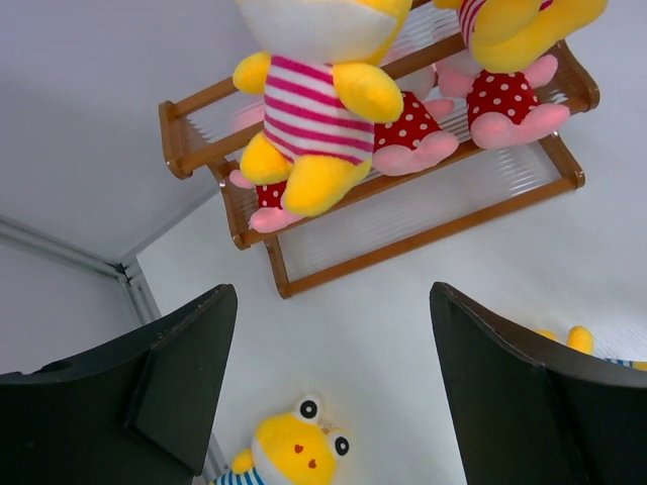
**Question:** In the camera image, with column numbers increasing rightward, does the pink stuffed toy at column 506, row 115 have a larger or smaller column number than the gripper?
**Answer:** Larger.

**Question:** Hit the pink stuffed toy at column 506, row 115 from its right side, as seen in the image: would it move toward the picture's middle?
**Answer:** Yes.

